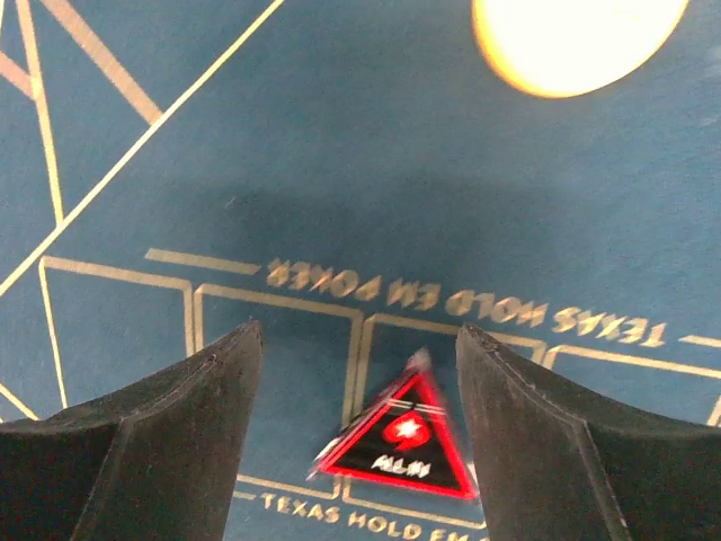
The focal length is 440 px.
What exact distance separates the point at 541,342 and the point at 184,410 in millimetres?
114

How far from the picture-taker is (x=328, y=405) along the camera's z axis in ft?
0.56

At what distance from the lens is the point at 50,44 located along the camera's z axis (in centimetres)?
13.5

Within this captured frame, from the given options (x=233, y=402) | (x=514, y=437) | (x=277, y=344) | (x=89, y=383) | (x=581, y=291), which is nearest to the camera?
(x=514, y=437)

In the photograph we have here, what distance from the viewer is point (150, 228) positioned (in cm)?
15.3

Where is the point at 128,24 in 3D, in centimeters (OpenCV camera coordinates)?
(-6.9, -7.5, 13.0)

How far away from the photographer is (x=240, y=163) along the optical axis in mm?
141

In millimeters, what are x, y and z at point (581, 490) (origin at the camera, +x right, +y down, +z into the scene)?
(33, 32, 64)

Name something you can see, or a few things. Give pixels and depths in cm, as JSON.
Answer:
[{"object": "red-edged black triangle marker", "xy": [397, 445], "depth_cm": 16.4}, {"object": "pale yellow disc", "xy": [575, 40], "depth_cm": 11.3}]

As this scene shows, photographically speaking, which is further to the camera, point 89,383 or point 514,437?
point 89,383

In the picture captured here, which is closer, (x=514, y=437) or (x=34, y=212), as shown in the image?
(x=514, y=437)

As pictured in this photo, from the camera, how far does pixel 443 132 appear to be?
0.424ft

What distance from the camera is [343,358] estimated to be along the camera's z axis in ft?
0.53

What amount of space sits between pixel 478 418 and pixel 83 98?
155 millimetres

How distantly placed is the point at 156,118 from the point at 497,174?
0.354ft

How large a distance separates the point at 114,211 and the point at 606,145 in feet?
0.52

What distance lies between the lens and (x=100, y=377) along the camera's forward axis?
181 mm

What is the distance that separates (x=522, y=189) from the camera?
0.13 m
